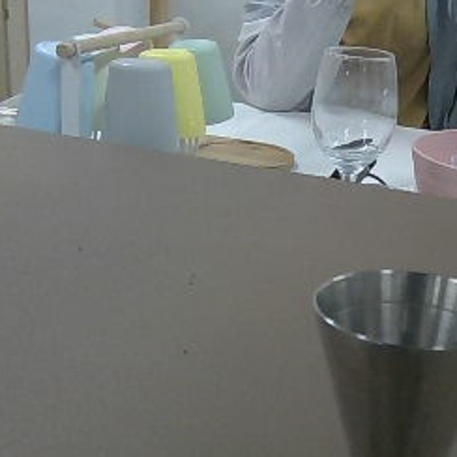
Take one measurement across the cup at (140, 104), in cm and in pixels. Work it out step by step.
Real size ≈ 6.3 cm
Edges: (105, 104), (175, 104)
Size in the image = 175 − 105 = 70 px
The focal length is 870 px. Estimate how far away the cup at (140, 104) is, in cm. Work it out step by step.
Distance = focal length × real size / size in the image = 870 × 6.3 / 70 = 78.3 cm
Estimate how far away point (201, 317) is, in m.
0.453
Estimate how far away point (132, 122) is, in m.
0.805
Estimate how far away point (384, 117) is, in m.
0.761
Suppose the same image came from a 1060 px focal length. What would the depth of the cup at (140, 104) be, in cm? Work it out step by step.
Distance = focal length × real size / size in the image = 1060 × 6.3 / 70 = 95.4 cm
